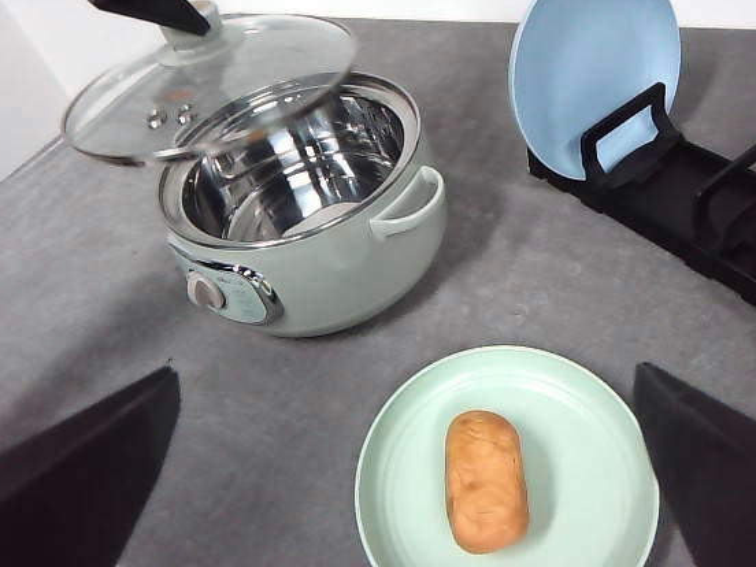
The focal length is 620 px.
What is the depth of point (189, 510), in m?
0.474
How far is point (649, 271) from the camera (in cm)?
53.2
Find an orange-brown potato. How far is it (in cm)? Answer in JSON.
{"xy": [486, 481], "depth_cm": 38.5}
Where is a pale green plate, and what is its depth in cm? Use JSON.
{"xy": [408, 456], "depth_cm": 45.5}
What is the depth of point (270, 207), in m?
0.611
